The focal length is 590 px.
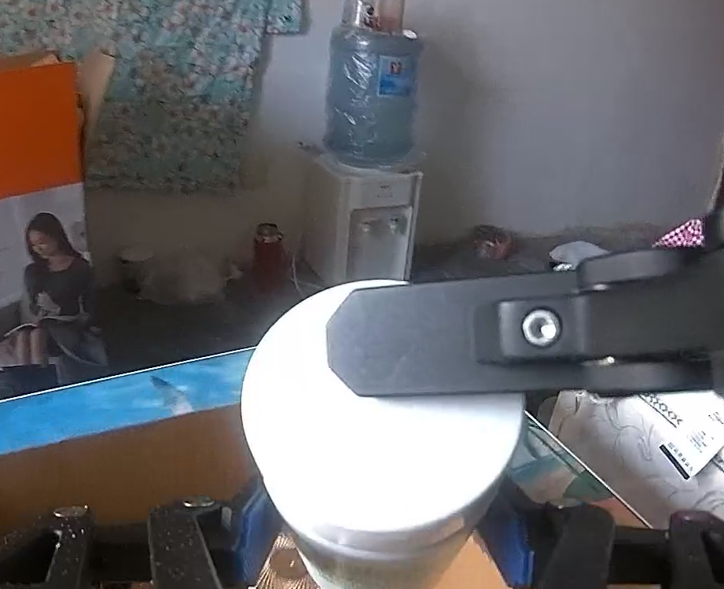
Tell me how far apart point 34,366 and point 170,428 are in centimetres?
86.6

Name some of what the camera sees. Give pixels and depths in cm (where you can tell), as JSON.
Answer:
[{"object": "white lid", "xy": [383, 432], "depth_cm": 9.7}, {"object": "open cardboard box", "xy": [60, 487], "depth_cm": 32.4}, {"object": "water dispenser", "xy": [371, 180]}, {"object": "ribbed brown cap", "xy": [288, 581], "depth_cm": 32.0}]

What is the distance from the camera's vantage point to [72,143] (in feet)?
2.93

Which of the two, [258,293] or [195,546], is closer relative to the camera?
[195,546]

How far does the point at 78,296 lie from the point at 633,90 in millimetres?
2178

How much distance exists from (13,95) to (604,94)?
2.07 meters

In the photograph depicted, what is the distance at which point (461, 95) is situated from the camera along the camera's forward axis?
1898 millimetres

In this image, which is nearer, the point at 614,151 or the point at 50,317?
the point at 50,317

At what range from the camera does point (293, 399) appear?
0.10m

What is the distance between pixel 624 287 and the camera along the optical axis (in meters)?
0.07

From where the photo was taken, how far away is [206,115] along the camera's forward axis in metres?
1.61

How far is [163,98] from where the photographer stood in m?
1.54

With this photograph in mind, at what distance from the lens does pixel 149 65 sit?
1.48 m

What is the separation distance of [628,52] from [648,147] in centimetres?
46.2

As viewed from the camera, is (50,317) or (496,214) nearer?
(50,317)

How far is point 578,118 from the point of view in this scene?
2114 mm

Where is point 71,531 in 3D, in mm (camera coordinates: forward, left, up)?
(84, 49, -39)

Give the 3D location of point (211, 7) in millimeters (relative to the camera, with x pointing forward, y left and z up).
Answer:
(1472, 422, 810)
